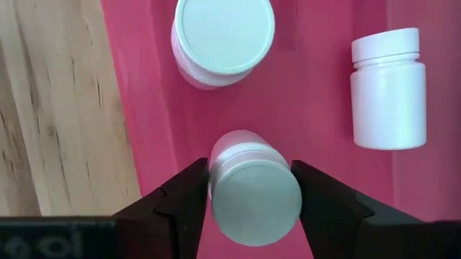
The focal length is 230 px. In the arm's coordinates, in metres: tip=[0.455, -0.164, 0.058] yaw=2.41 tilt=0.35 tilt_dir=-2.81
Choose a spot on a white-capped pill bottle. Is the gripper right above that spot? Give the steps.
White-capped pill bottle: pixel (253, 188)
Spot straight below the gripper: (253, 172)
Offset right in the image ≈ -0.004 m
Offset up in the image ≈ -0.003 m
Image right, in the arm's axes = (cos(yaw), sin(yaw)) = (cos(2.41), sin(2.41)) = (-0.744, 0.668)
Image up, in the arm's axes = (-sin(yaw), cos(yaw)) = (-0.668, -0.744)
Move = offset right × image right + offset up × image up = -0.004 × (-0.744, 0.668) + (-0.003) × (-0.668, -0.744) = (0.005, 0.000) m
Goal = tip + move = (0.455, -0.164) + (0.005, 0.000) = (0.460, -0.164) m
Distance to move = √(0.005² + 0.000²) = 0.005 m
Lined up (within 0.02 m)? 0.005 < 0.02, so yes
